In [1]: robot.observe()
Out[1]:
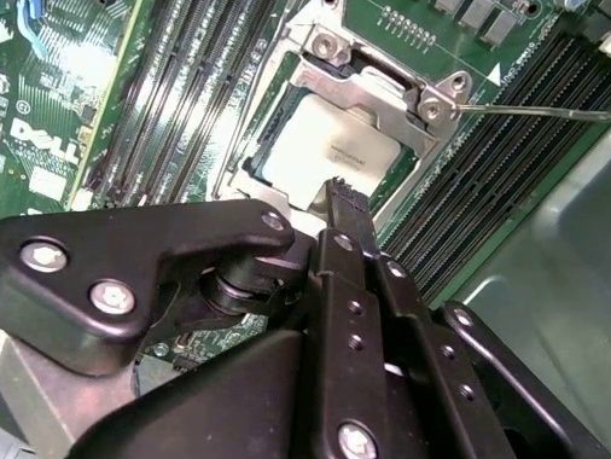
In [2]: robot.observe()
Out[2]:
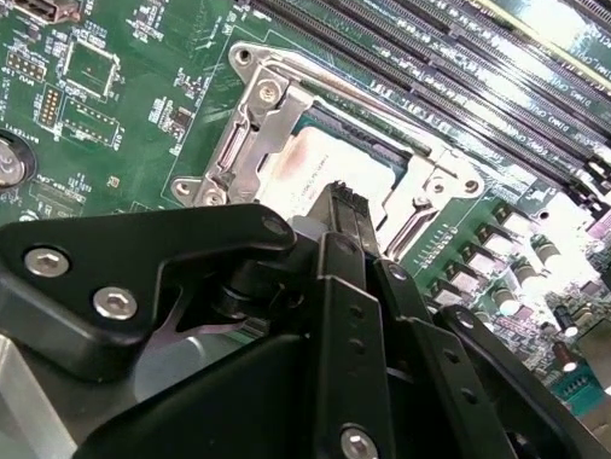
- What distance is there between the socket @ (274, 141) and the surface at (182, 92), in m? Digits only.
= 0.036
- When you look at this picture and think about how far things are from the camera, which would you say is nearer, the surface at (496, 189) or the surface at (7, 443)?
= surface at (7, 443)
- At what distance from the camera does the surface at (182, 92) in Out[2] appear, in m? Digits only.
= 0.167
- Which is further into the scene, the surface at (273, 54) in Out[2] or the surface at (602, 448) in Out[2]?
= surface at (273, 54) in Out[2]
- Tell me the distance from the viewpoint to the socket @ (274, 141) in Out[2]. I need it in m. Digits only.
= 0.167
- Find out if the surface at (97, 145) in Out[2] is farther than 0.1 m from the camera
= yes
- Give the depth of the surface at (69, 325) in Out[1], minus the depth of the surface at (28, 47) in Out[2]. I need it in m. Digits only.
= -0.098
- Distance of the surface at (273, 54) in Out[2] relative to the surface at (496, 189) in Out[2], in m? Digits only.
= 0.095
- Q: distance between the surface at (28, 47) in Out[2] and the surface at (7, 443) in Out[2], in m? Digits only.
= 0.131
